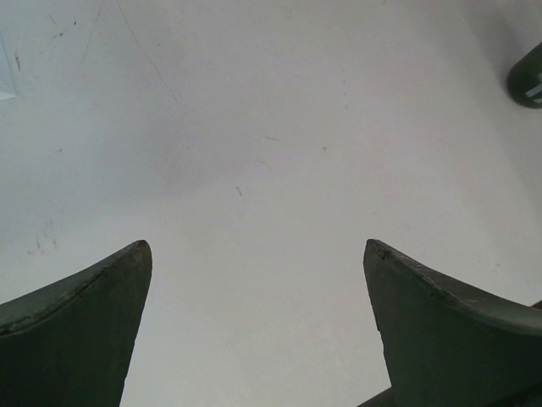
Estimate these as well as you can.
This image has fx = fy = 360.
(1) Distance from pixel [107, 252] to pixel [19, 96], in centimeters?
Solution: 17.5
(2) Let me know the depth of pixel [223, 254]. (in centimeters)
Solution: 35.2
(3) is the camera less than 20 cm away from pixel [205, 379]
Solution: no
